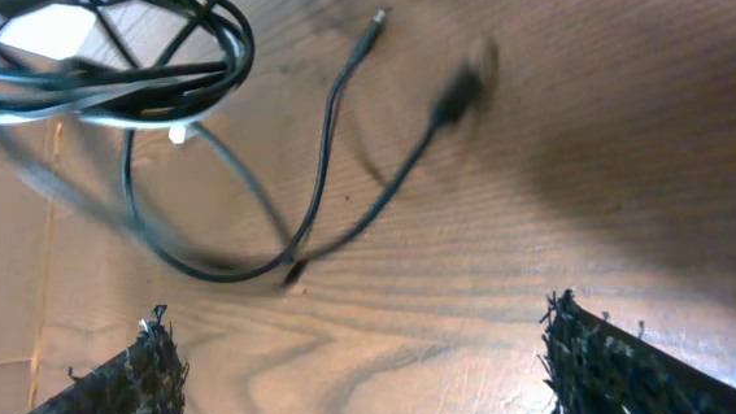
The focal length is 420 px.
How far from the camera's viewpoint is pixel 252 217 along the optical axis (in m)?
0.313

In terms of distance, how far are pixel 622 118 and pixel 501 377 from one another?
0.110m

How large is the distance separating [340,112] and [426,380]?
0.157 m

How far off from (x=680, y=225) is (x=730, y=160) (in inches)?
0.93

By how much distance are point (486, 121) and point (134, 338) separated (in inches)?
17.39

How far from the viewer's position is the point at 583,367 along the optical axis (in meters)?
0.078

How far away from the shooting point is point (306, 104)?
28.0cm

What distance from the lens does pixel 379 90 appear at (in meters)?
0.237

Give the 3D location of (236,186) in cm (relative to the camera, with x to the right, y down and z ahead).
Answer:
(-10.5, -1.7, 33.2)

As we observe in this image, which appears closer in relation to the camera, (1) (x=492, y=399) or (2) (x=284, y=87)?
(1) (x=492, y=399)

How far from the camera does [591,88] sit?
163mm

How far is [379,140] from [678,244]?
141mm

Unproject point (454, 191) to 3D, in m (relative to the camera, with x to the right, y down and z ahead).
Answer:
(0.040, -0.007, 0.198)

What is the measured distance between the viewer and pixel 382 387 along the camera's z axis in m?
0.215

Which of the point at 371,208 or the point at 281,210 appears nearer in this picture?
the point at 371,208

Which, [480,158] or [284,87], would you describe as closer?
[480,158]

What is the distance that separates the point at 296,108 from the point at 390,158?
9.6 centimetres

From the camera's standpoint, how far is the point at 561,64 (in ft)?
0.562

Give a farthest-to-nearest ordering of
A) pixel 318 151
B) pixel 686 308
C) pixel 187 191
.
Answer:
pixel 187 191 → pixel 318 151 → pixel 686 308

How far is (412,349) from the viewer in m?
0.206

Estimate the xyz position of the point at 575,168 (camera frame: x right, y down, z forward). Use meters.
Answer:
(0.079, -0.015, 0.164)

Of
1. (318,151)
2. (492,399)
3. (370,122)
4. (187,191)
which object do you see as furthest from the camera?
(187,191)

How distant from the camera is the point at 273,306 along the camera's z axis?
0.284 m
